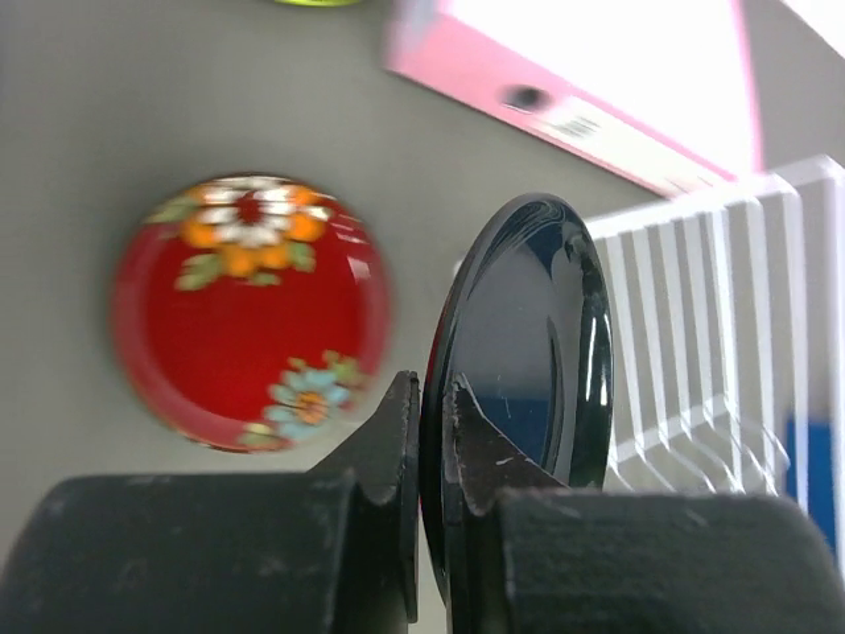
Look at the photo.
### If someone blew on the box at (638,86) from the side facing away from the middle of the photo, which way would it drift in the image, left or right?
Left.

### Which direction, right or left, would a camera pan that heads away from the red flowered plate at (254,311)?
Right.

